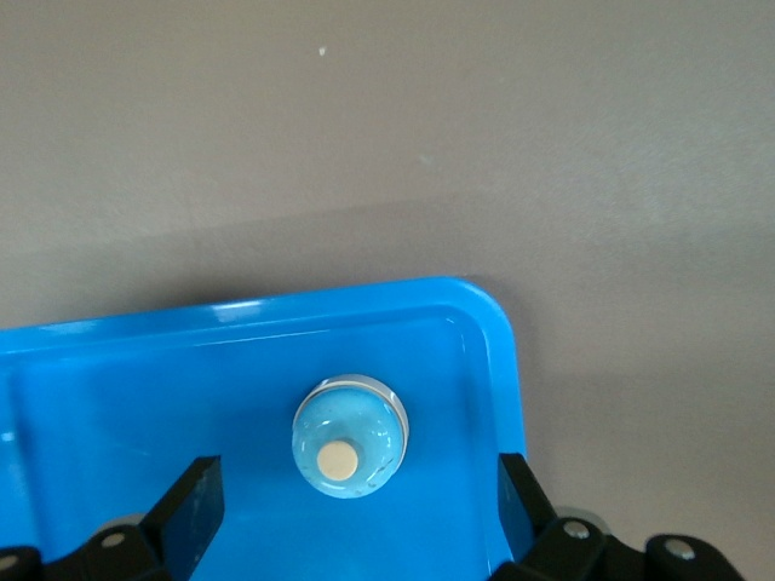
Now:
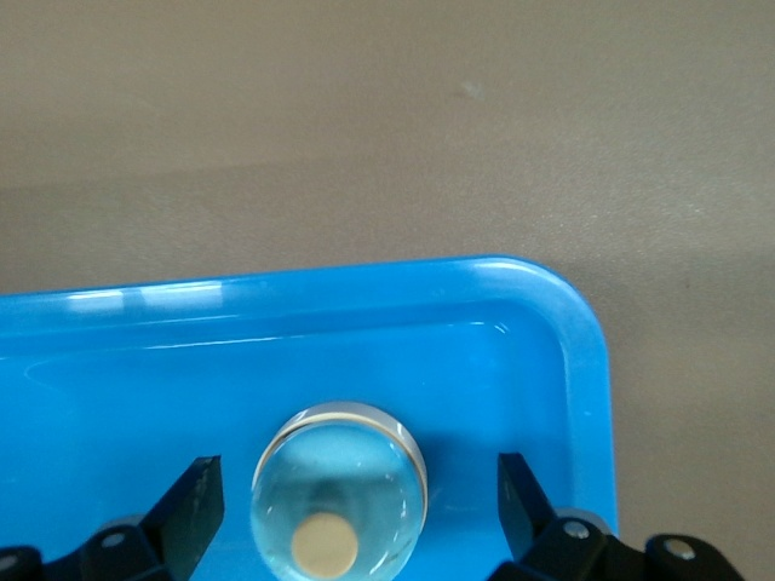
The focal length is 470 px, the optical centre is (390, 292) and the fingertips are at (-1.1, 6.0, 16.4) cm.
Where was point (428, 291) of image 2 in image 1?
[397, 301]
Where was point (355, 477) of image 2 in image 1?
[356, 420]
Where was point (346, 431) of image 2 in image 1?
[350, 392]
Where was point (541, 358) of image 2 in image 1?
[475, 342]
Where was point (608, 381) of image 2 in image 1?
[515, 356]
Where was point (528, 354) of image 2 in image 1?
[469, 339]
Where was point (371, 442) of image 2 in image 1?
[366, 398]
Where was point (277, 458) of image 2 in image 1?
[308, 410]
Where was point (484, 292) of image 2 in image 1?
[432, 301]
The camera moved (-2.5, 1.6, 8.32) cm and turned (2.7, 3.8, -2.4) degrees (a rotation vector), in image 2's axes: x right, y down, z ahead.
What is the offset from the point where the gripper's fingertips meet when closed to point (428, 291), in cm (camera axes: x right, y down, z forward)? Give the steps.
Same point in image 1: (397, 301)
Lens distortion: small
With the camera's turn undone = (397, 301) rotated by (-2.7, -3.8, 2.4) degrees = (365, 323)
Shift in x = 365 - 428 = -63 px
Pixels from centre = 365 - 390 = -25 px
Depth = (focal length · move right - pixels from centre · move ahead) / shift = (470 · (-2.5) - (-25) · 8.32) / (-63) = (-1175 - (-208)) / (-63) = -967 / (-63) = 15.3 cm
Right of the camera = (x - centre x) · depth / focal length = (428 - 390) · 15.3 / 470 = 1.2 cm
Down from the camera = (y - centre y) · depth / focal length = (291 - 292) · 15.3 / 470 = 0.0 cm
From the fingertips = (right, down, depth) - fingertips = (1.2, 0.0, 15.3) - (-1.1, 6.0, 16.4) = (2.3, -6.0, -1.1) cm
Between the fingers? no
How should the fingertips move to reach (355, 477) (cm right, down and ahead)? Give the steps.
Same point in image 1: (356, 420)
Lens distortion: small
With the camera's turn undone = (356, 420) rotated by (-2.7, -3.8, 2.4) degrees = (318, 443)
Shift in x = 318 - 355 = -37 px
Pixels from centre = 318 - 390 = -72 px
Depth = (focal length · move right - pixels from centre · move ahead) / shift = (470 · (-2.5) - (-72) · 8.32) / (-37) = (-1175 - (-599.04)) / (-37) = -575.96 / (-37) = 15.6 cm
Right of the camera = (x - centre x) · depth / focal length = (355 - 390) · 15.6 / 470 = -1.2 cm
Down from the camera = (y - centre y) · depth / focal length = (477 - 292) · 15.6 / 470 = 6.1 cm
From the fingertips = (right, down, depth) - fingertips = (-1.2, 6.1, 15.6) - (-1.1, 6.0, 16.4) = (-0.1, 0.1, -0.8) cm
Between the fingers? yes
